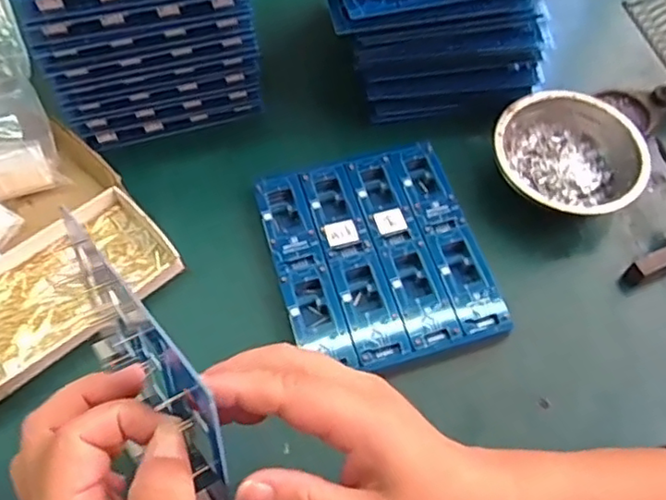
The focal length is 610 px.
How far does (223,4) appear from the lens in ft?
1.565

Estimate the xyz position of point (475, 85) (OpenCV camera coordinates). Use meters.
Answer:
(0.127, -0.146, 0.533)

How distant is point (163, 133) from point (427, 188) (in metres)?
0.247

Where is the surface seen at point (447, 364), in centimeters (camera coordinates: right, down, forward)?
(8.5, 8.5, 44.2)

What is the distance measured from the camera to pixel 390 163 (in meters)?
0.529

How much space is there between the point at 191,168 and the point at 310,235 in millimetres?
158

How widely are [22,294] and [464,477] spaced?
37.8 centimetres

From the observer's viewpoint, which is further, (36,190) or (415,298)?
(36,190)

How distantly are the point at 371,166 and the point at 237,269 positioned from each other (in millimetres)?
145

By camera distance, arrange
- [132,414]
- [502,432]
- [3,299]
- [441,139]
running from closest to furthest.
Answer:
[132,414], [502,432], [3,299], [441,139]

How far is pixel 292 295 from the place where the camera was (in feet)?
1.542

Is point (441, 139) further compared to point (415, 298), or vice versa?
point (441, 139)

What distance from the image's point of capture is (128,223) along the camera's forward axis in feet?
1.691

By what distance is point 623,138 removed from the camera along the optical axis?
501 millimetres

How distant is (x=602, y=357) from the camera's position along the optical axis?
1.492ft

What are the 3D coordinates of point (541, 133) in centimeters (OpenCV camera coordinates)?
(18.7, -10.4, 53.0)

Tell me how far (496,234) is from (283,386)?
0.319m

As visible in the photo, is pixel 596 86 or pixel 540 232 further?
pixel 596 86

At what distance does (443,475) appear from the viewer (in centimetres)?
24.9

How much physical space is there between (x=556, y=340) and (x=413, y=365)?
4.75 inches

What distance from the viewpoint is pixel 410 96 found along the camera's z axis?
0.538 metres

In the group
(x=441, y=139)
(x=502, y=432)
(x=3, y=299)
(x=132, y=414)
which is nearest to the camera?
(x=132, y=414)

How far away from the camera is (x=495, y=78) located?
52.9 centimetres
